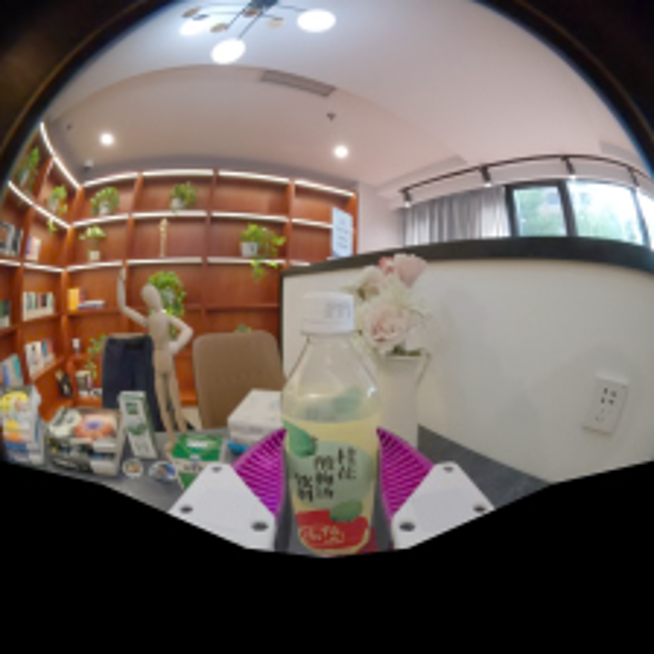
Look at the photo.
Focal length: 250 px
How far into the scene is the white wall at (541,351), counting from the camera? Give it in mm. 311mm.
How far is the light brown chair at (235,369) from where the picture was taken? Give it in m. 1.017m.
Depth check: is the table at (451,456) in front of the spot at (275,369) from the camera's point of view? Yep.
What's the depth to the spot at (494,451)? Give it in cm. 37.7cm.
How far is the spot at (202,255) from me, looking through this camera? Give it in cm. 210.0cm.
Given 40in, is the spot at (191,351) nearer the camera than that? Nope.
